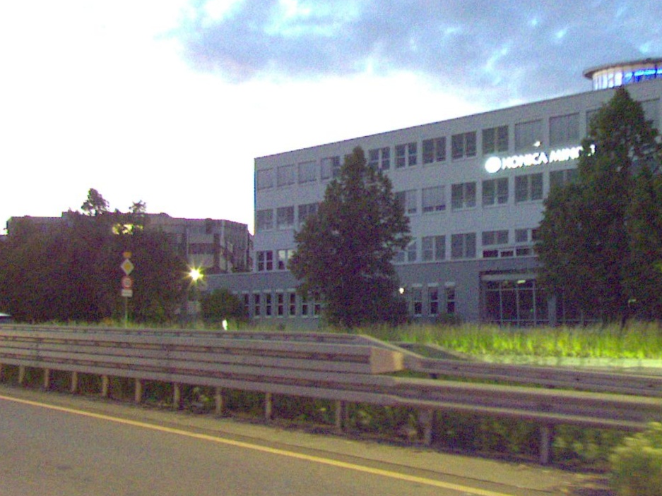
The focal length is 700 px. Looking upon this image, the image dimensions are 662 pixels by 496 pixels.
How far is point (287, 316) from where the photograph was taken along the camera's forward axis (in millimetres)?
55037

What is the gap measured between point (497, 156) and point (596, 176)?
1793 centimetres

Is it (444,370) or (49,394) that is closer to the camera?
(444,370)

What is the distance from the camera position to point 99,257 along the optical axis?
62.3m

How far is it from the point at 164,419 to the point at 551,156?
42.4m

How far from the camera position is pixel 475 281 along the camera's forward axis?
4445 cm

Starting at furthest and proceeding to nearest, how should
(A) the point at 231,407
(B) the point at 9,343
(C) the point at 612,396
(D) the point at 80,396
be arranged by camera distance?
(B) the point at 9,343 > (D) the point at 80,396 > (A) the point at 231,407 > (C) the point at 612,396

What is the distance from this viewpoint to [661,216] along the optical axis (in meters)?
27.1

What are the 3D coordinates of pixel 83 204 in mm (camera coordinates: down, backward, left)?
(-3676, -65805, 22022)

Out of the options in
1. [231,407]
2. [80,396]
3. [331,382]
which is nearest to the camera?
[331,382]

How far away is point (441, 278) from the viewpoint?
46140mm

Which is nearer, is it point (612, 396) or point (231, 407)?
point (612, 396)

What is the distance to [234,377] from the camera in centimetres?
918

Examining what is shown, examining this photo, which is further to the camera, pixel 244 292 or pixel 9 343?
pixel 244 292

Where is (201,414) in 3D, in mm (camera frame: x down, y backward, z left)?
(2322, -10118, 1838)

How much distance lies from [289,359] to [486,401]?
274cm

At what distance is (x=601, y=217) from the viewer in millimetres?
31948

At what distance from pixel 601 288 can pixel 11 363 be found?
26001 millimetres

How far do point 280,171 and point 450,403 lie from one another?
5837cm

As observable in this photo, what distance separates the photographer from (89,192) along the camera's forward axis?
67.2 meters

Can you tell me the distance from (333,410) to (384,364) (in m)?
1.63

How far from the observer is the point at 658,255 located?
28.3m

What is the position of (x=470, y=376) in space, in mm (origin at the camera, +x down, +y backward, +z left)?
(1248, -6870, -1398)
